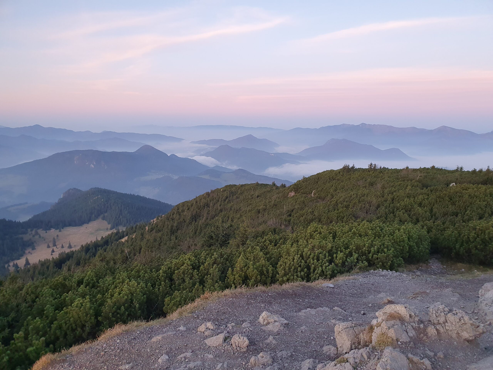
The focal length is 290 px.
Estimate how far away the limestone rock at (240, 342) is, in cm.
476.6
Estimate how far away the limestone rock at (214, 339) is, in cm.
494.5
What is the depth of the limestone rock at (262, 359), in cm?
434.4
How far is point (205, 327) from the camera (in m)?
5.434
